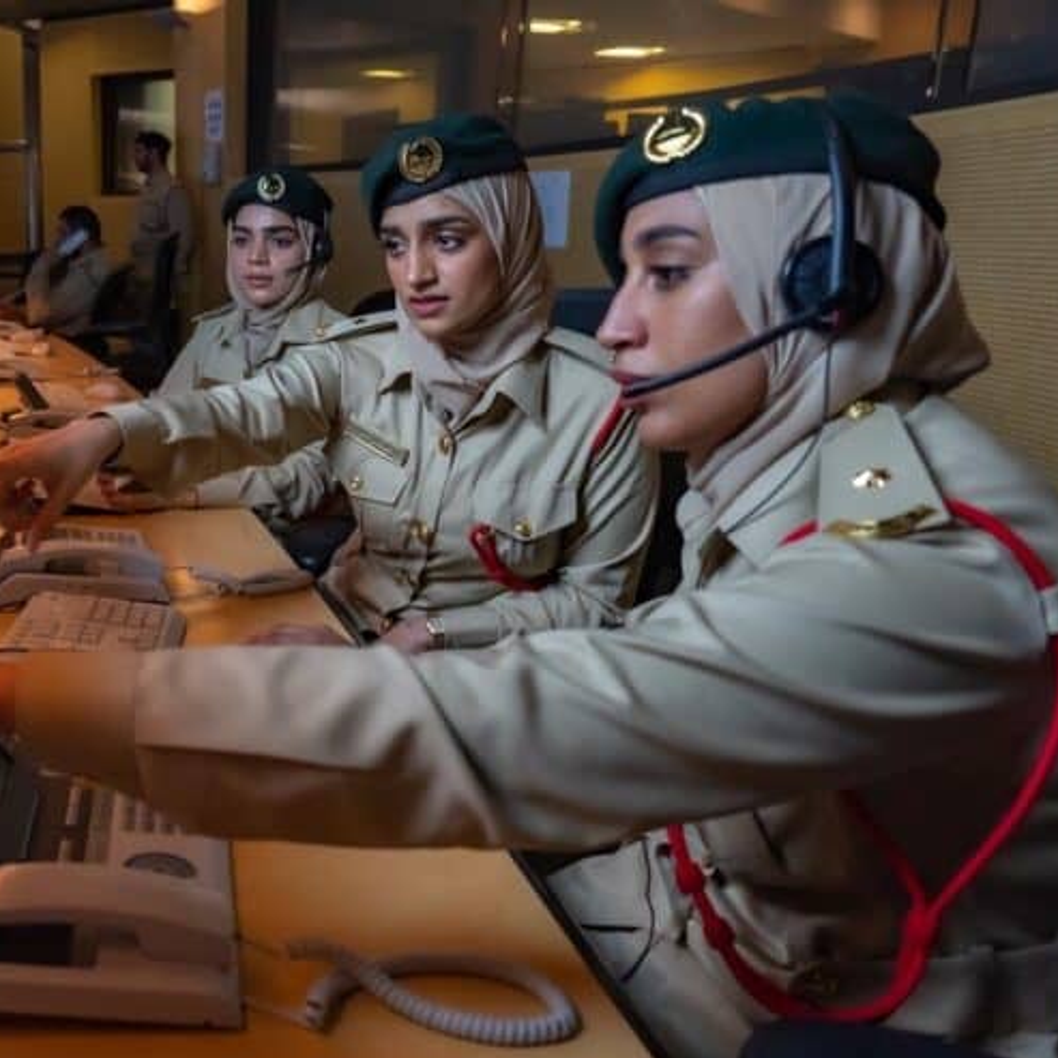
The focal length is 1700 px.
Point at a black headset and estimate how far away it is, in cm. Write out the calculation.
Location: (810, 275)
Edge pixels: (640, 395), (855, 166)
Apparent size = √((855 − 640)² + (395 − 166)²) = 314 px
Actual size ≈ 21.5 cm
Depth = focal length × actual size ÷ apparent size = 1700 × 21.5 ÷ 314 = 116.4 cm
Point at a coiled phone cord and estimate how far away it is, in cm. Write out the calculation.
Location: (432, 1009)
Edge pixels: (290, 958), (580, 1018)
Apparent size = √((580 − 290)² + (1018 − 958)²) = 296 px
Actual size ≈ 19.4 cm
Depth = focal length × actual size ÷ apparent size = 1700 × 19.4 ÷ 296 = 111.4 cm
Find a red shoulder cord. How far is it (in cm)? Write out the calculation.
Location: (891, 853)
Edge pixels: (775, 1011), (1050, 574)
Apparent size = √((1050 − 775)² + (1011 − 574)²) = 516 px
Actual size ≈ 34.1 cm
Depth = focal length × actual size ÷ apparent size = 1700 × 34.1 ÷ 516 = 112.3 cm
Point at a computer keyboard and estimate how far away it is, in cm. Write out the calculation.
Location: (93, 625)
Edge pixels: (11, 625), (185, 627)
Apparent size = √((185 − 11)² + (627 − 625)²) = 174 px
Actual size ≈ 17.8 cm
Depth = focal length × actual size ÷ apparent size = 1700 × 17.8 ÷ 174 = 173.9 cm
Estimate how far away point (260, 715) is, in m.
1.036
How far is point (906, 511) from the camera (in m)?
1.069
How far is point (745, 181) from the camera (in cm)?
119.7
